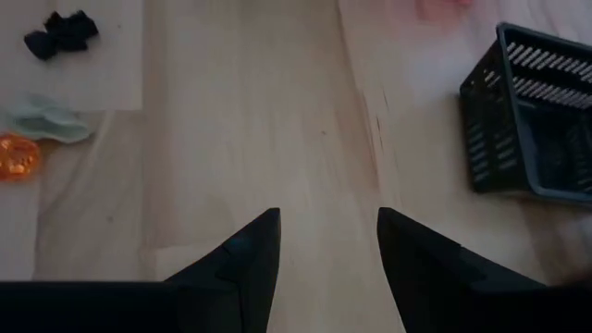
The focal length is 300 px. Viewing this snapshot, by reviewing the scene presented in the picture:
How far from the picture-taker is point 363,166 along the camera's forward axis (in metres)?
0.196

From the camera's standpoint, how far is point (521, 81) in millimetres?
222

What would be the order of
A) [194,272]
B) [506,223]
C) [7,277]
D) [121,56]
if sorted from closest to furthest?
[194,272] → [7,277] → [121,56] → [506,223]

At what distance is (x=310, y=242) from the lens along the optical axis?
17.2 centimetres

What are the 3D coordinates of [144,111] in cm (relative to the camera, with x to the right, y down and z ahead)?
(-8.8, -3.2, 17.2)

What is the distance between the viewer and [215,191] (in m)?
0.168

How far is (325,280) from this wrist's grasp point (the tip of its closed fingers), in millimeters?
74

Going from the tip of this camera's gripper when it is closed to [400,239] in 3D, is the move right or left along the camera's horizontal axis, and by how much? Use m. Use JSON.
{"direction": "right", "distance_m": 0.018}

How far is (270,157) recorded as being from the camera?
18.2 centimetres

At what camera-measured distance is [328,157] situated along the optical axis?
19.1 cm

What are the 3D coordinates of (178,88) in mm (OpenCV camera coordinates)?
(-72, -48, 181)

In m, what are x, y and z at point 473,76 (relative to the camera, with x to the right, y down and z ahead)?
(0.123, -0.065, 0.212)

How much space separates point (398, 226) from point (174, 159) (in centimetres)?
12.8

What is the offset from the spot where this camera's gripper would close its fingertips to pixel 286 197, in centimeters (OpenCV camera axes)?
(-1.8, -0.1, 6.8)

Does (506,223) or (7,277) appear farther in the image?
(506,223)

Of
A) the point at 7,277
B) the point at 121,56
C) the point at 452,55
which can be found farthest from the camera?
the point at 452,55

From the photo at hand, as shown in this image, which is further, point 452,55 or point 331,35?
point 452,55

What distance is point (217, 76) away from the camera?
190 mm

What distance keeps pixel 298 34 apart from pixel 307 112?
0.062 meters

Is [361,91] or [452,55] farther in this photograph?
[452,55]

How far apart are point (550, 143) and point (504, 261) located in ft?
0.369

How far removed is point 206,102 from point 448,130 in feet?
0.562

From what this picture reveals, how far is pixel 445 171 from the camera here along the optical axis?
210 millimetres

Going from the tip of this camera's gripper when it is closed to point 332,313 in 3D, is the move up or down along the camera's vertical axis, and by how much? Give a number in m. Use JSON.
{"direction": "down", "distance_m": 0.061}

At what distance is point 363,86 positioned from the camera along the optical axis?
0.706 feet

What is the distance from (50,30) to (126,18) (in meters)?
0.040

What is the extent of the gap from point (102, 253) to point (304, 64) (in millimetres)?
164
